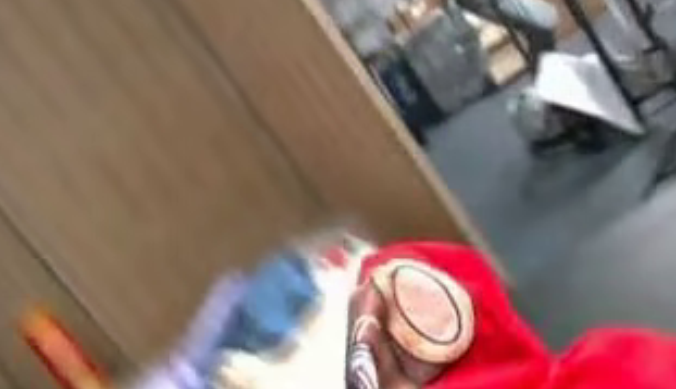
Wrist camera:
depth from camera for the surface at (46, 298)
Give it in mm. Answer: Approximately 1385 millimeters.
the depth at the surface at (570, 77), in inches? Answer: Approximately 129.2 inches.
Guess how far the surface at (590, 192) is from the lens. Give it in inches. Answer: Approximately 115.0 inches.
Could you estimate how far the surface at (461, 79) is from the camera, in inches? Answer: Approximately 243.7 inches.
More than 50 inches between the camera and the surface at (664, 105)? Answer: Yes.
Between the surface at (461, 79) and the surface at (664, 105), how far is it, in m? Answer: Approximately 3.071 meters.
